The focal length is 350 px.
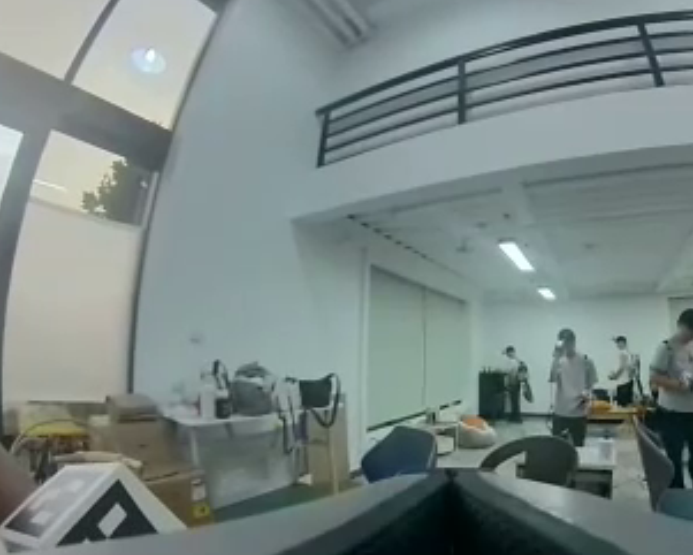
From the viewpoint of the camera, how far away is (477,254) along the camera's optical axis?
522.5 cm

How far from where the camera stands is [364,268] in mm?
4877

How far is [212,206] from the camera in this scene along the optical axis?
10.774 ft

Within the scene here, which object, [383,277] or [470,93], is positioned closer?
[470,93]

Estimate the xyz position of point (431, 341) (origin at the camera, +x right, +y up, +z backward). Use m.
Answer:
(1.641, -1.279, -6.610)

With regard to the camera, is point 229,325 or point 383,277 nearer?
point 229,325

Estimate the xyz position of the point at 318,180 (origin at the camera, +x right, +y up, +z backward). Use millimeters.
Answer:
(-317, 1035, -3771)

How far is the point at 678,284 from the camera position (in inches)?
192.88

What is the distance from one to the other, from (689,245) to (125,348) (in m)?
6.597

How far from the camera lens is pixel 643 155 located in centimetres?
179.6

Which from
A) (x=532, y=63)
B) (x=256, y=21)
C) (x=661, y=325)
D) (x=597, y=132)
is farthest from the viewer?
(x=661, y=325)

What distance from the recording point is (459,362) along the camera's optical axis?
24.609 feet

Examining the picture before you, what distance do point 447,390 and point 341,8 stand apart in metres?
7.070

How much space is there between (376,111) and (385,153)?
2.792 feet

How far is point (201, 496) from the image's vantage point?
2.120m

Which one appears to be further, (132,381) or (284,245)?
(284,245)

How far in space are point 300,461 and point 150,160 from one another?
3268 millimetres

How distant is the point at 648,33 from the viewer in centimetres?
192.0

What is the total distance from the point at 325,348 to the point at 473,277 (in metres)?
3.829

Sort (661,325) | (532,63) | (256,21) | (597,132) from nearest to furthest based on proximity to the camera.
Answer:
(597,132) → (532,63) → (256,21) → (661,325)

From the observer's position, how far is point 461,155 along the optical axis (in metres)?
2.685

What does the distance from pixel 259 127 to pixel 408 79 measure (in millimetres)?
1662

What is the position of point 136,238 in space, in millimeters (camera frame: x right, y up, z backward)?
(-1865, 347, -3034)
